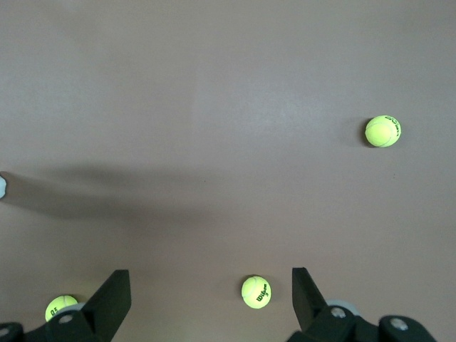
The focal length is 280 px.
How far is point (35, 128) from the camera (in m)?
0.623
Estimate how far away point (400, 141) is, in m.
0.614
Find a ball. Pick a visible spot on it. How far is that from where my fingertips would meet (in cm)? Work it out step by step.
Where the fingertips would meet: pixel (211, 272), depth ≈ 16.4 cm
Ball: pixel (383, 131), depth ≈ 55.7 cm
Ahead = object depth - fingertip depth = 55.7 - 16.4 = 39.3 cm
Right of the fingertips ≈ 32.4 cm
Down from the fingertips ≈ -14.3 cm
Distance = √(ahead² + right² + down²) = √(39.3² + 32.4² + (-14.3)²) = 52.9 cm
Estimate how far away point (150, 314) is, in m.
0.683
